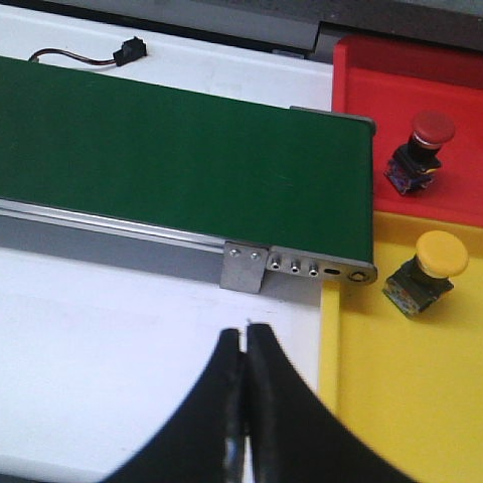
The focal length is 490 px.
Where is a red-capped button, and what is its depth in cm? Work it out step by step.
Pixel: (433, 126)
Opposite edges: (413, 127), (454, 127)
Span in the image = 454 - 413 = 41 px
Actual span ≈ 3.5 cm
Depth = focal length · actual span / span in the image = 490 · 3.5 / 41 = 41.8 cm
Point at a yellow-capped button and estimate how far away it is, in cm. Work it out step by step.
Pixel: (442, 254)
Opposite edges: (418, 259), (465, 247)
Span in the image = √((465 - 418)² + (259 - 247)²) = 49 px
Actual span ≈ 3.7 cm
Depth = focal length · actual span / span in the image = 490 · 3.7 / 49 = 37.0 cm
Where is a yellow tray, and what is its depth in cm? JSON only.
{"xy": [453, 389], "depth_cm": 38.1}
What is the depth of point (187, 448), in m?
0.068
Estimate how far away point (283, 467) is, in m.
0.063
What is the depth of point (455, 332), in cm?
40.9
